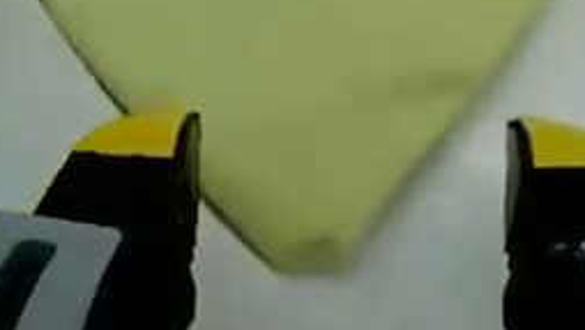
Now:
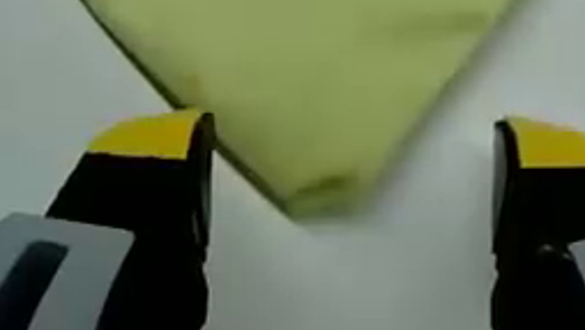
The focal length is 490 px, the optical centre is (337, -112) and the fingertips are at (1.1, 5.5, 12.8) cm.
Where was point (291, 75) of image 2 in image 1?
[276, 132]
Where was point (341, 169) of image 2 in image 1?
[328, 229]
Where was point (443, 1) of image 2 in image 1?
[431, 57]
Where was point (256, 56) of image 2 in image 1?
[241, 110]
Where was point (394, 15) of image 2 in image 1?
[381, 71]
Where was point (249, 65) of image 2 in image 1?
[235, 117]
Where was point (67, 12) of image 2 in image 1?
[52, 50]
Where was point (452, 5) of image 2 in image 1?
[441, 62]
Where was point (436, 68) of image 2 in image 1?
[424, 126]
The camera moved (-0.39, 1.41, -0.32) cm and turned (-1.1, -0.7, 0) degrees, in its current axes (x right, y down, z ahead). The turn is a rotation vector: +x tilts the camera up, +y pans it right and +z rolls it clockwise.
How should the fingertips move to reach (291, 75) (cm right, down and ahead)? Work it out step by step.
Match in image 1: (276, 132)
Lens distortion: too large to triangulate
Depth by eye ≈ 14.3 cm
Right of the camera ≈ -1.4 cm
Down from the camera ≈ 5.7 cm
From the fingertips = (right, down, depth) - fingertips = (-1.4, 5.7, 14.3) - (1.1, 5.5, 12.8) = (-2.5, 0.2, 1.5) cm
Would the fingertips close on that exact spot? no
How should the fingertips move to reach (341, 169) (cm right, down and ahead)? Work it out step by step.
Match in image 1: (328, 229)
Lens distortion: too large to triangulate
Depth by eye ≈ 11.6 cm
Right of the camera ≈ 0.1 cm
Down from the camera ≈ 7.5 cm
From the fingertips = (right, down, depth) - fingertips = (0.1, 7.5, 11.6) - (1.1, 5.5, 12.8) = (-1.0, 2.0, -1.2) cm
Would the fingertips close on that exact spot? no
